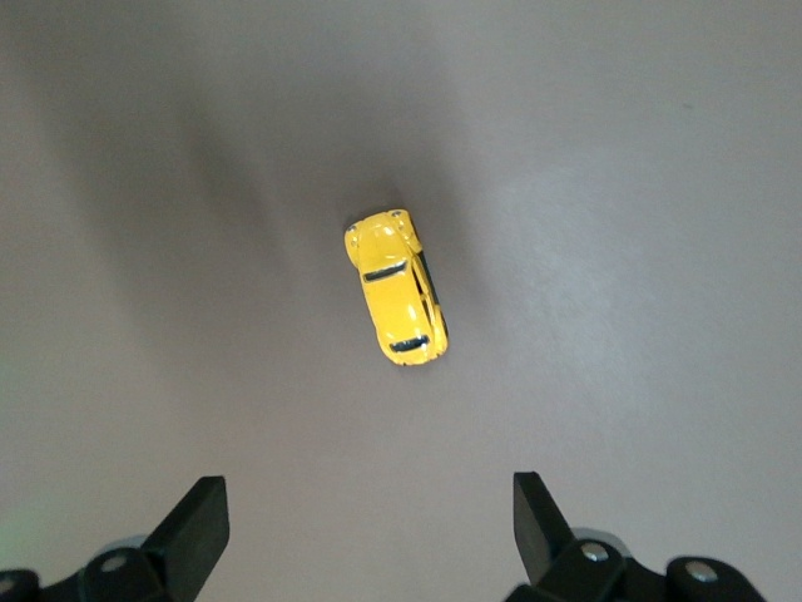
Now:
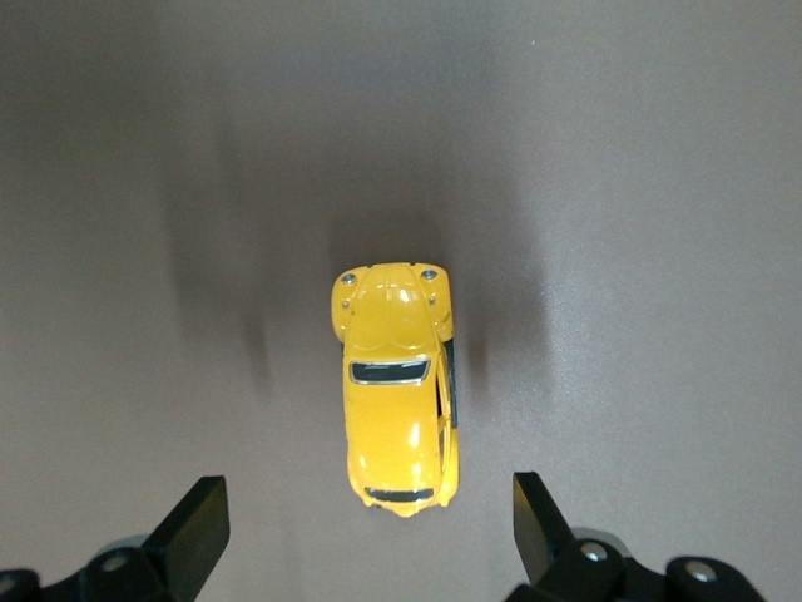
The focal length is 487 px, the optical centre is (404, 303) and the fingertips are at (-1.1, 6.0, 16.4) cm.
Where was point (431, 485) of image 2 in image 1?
[426, 333]
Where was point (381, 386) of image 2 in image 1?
[382, 280]
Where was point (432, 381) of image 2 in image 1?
[410, 271]
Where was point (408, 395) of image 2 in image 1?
[398, 281]
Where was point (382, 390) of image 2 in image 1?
[383, 282]
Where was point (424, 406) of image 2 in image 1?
[408, 286]
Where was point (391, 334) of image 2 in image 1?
[382, 251]
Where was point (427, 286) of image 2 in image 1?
[396, 220]
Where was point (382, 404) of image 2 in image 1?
[385, 290]
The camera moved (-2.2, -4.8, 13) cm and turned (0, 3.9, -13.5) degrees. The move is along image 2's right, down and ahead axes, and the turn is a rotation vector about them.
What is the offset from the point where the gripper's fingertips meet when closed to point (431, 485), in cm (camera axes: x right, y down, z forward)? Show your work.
Same point in image 1: (426, 333)
Lens distortion: small
Without the rotation = (426, 333) rotated by (0, -3.9, 13.5) degrees = (386, 333)
Disparity in y = 333 − 485 = -152 px
Pixels from centre = 333 − 303 = 30 px
Depth = (focal length × move down − pixels from centre × move ahead) / disparity = (487 × (-4.8) − 30 × 13) / (-152) = (-2337.6 − 390) / (-152) = -2727.6 / (-152) = 17.9 cm
Right of the camera = (x − centre x) × depth / focal length = (431 − 404) × 17.9 / 487 = 1.0 cm
Down from the camera = (y − centre y) × depth / focal length = (485 − 303) × 17.9 / 487 = 6.7 cm
Offset = (right, down, depth) − fingertips = (1.0, 6.7, 17.9) − (-1.1, 6.0, 16.4) = (2.1, 0.7, 1.5) cm
Would closing now pinch that exact spot? maybe
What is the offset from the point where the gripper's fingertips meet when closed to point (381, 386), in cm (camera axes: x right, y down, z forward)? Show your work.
Same point in image 1: (382, 280)
Lens distortion: small
Without the rotation = (382, 280) rotated by (0, -3.9, 13.5) degrees = (355, 271)
Disparity in y = 271 − 386 = -115 px
Pixels from centre = 271 − 303 = -32 px
Depth = (focal length × move down − pixels from centre × move ahead) / disparity = (487 × (-4.8) − (-32) × 13) / (-115) = (-2337.6 − (-416)) / (-115) = -1921.6 / (-115) = 16.7 cm
Right of the camera = (x − centre x) × depth / focal length = (381 − 404) × 16.7 / 487 = -0.8 cm
Down from the camera = (y − centre y) × depth / focal length = (386 − 303) × 16.7 / 487 = 2.8 cm
Offset = (right, down, depth) − fingertips = (-0.8, 2.8, 16.7) − (-1.1, 6.0, 16.4) = (0.3, -3.2, 0.3) cm
Would closing now pinch that exact spot? no
